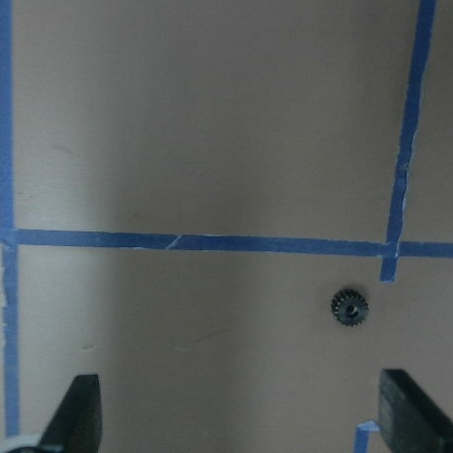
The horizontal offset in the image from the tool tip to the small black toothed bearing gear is 8 centimetres right.
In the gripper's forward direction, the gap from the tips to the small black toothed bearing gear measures 14 centimetres.
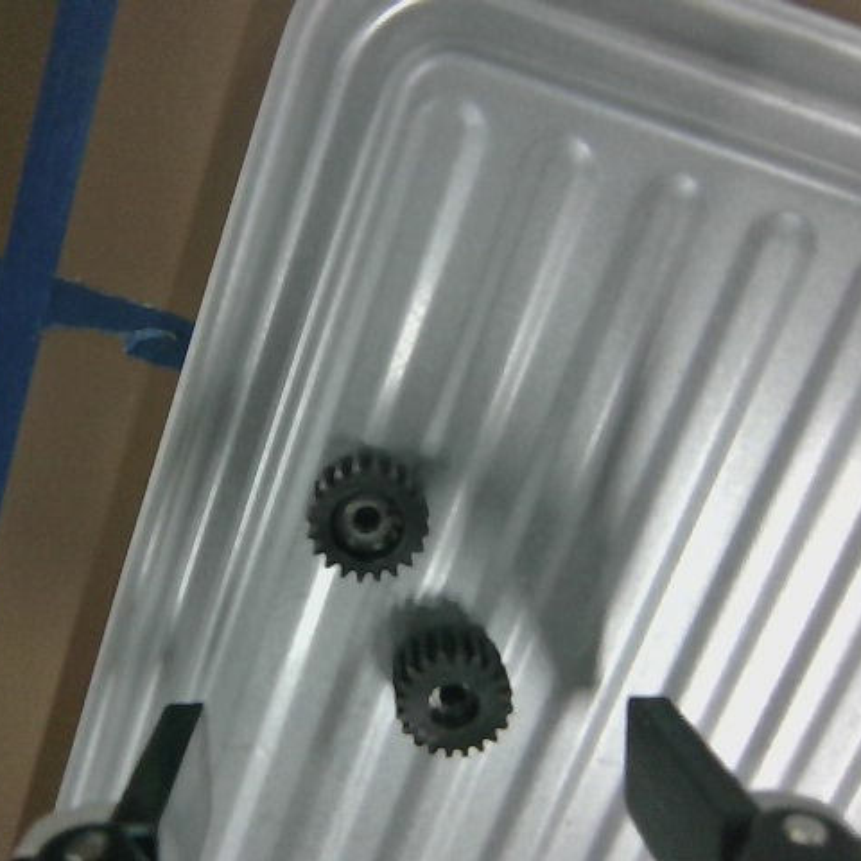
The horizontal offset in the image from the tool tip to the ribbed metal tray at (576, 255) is 3 centimetres right.
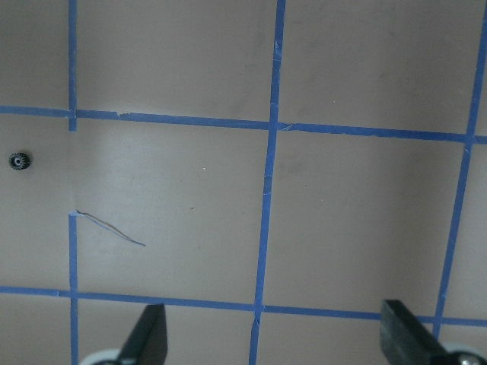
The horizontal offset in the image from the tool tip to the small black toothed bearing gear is 29 centimetres left.
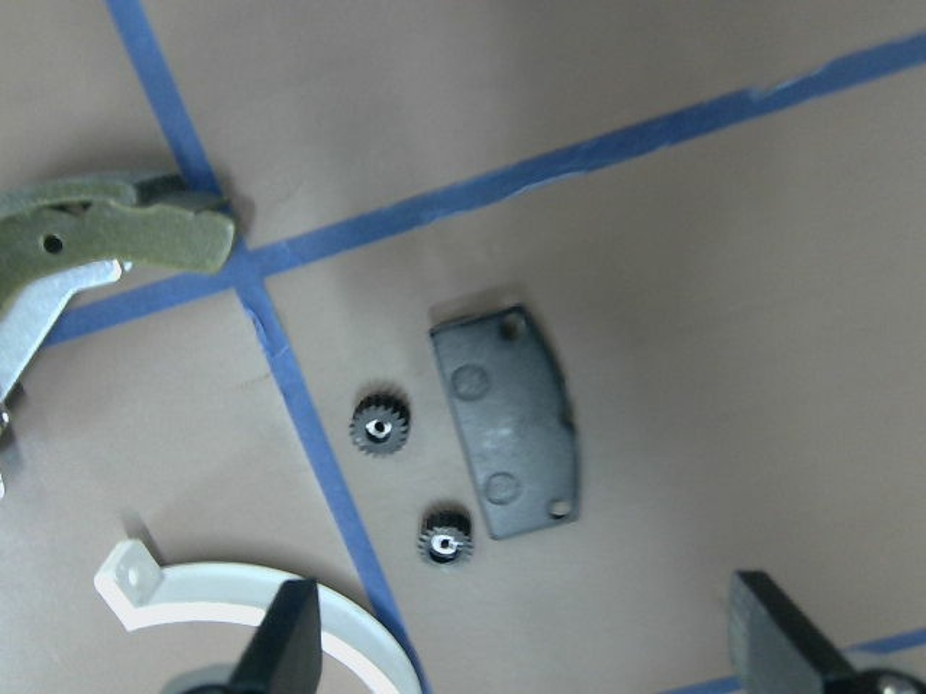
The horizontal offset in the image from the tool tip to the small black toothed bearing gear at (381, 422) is 4 centimetres left.
